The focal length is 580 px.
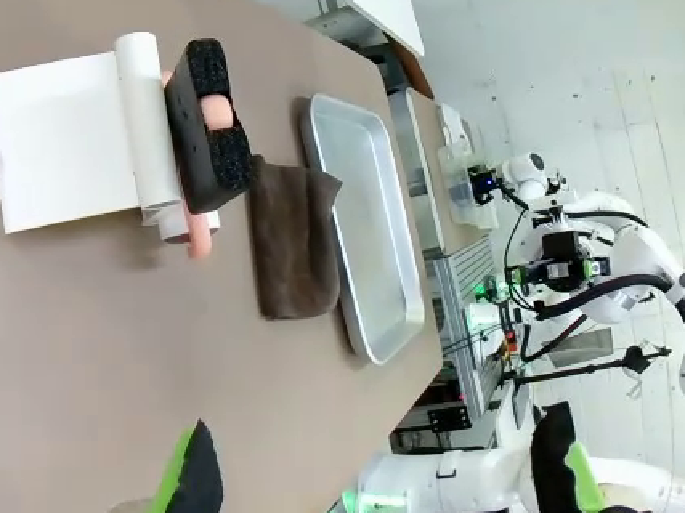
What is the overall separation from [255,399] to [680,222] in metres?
3.322

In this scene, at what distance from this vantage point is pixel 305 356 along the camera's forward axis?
617mm

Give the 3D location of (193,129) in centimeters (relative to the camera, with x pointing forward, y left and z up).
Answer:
(29.7, 7.9, 6.8)

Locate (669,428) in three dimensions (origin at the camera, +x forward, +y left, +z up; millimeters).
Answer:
(3163, -2059, -1089)

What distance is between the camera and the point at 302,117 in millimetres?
720

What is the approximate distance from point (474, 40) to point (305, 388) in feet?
10.880

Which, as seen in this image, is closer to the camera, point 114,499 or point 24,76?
point 24,76

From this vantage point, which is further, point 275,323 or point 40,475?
point 275,323

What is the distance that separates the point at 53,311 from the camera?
333 mm

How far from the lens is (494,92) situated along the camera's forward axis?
343.4cm

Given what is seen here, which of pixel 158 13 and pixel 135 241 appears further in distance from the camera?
pixel 158 13

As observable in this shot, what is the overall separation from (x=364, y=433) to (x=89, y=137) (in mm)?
526

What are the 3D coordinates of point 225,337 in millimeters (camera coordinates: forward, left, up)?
(495, 101, -70)

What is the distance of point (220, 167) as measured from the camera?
282 millimetres

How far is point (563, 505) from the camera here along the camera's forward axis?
4.10 inches

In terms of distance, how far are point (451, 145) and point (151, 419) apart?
202.9cm

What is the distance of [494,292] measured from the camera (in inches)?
98.12

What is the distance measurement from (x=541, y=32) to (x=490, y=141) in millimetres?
764

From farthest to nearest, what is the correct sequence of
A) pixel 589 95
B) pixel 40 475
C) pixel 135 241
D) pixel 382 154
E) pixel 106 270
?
1. pixel 589 95
2. pixel 382 154
3. pixel 135 241
4. pixel 106 270
5. pixel 40 475

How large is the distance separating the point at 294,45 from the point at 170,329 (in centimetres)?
46.4

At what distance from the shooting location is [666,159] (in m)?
3.068

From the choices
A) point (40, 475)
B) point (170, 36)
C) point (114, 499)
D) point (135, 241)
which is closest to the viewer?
point (40, 475)

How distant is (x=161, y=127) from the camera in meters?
0.328
